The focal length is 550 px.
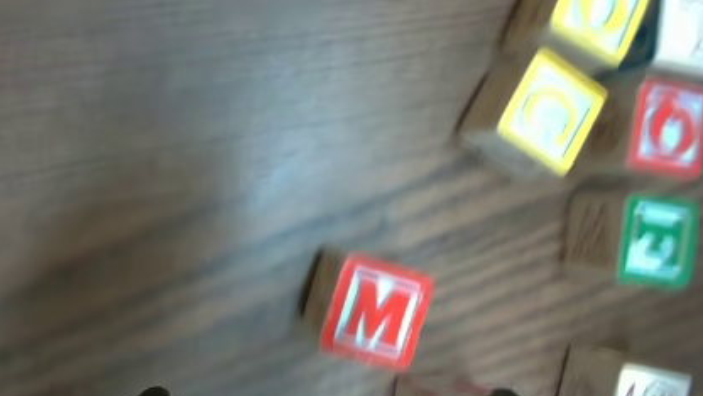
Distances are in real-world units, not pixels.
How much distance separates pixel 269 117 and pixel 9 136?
0.08 metres

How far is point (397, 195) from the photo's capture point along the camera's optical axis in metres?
0.20

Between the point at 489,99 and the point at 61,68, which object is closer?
the point at 61,68

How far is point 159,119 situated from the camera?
7.10 inches

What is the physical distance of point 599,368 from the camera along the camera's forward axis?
20.2cm

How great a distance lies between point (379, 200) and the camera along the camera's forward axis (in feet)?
0.65

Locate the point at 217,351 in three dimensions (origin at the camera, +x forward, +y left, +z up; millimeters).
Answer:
(185, 46, -53)

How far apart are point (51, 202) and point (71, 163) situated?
14 mm

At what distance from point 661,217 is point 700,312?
0.07 meters

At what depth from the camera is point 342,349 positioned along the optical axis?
16.5 cm

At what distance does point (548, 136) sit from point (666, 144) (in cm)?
4.6

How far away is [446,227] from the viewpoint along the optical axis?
20.6cm

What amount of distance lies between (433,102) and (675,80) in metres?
0.09

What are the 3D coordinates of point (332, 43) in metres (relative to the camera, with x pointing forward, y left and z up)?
(0.195, 0.007, 0.054)

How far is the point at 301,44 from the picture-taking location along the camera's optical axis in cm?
19.2

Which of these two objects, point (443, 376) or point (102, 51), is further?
point (443, 376)

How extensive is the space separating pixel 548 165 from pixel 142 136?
133 millimetres

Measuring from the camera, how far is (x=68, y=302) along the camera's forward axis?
17.3 centimetres

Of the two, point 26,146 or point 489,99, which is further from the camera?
point 489,99

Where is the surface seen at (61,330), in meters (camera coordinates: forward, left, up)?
(0.172, 0.095, -0.043)

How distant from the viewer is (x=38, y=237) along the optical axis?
0.560 ft
